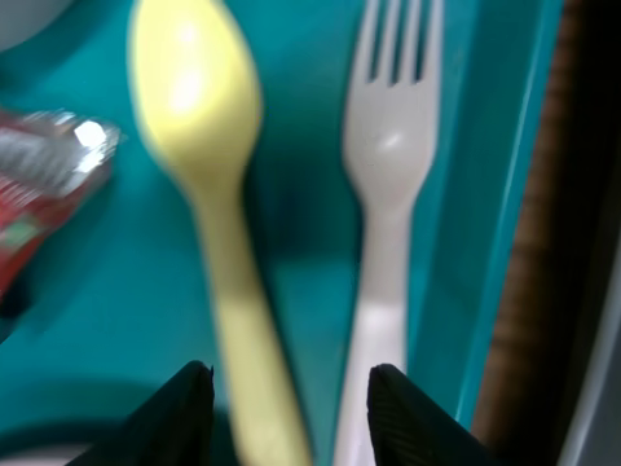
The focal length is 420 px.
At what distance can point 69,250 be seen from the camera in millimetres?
130

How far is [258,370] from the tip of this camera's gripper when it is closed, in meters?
0.035

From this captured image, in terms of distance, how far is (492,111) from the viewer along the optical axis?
0.115 m

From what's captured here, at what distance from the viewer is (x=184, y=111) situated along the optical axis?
0.370 ft

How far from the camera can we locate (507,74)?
4.41 inches

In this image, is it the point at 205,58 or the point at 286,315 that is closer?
the point at 205,58

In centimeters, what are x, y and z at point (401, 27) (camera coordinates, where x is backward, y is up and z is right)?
(-11.8, 5.8, 2.5)

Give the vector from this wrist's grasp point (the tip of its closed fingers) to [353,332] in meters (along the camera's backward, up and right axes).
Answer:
(-0.036, 0.004, 0.019)

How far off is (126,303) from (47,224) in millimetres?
43

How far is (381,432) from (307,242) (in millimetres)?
60

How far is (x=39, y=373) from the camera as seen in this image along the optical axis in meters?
0.138

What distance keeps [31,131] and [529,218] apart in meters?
0.148

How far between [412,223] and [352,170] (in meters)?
0.024

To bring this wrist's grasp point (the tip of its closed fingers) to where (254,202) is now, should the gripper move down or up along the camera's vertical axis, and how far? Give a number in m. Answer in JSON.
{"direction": "up", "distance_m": 0.044}

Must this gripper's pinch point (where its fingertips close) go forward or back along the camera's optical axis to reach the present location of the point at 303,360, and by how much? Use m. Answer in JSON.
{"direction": "forward", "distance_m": 0.041}

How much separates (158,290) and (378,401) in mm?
78

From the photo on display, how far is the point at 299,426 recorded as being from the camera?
0.133m

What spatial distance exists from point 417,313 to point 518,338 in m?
0.033

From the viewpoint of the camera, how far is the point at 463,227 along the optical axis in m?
0.122

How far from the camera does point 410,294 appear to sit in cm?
13.2

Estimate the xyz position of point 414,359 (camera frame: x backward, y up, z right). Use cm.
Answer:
(-13.4, -4.0, 3.3)

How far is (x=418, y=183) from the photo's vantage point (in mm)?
124

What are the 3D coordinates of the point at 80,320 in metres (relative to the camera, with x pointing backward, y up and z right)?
(-0.134, -0.029, -0.076)
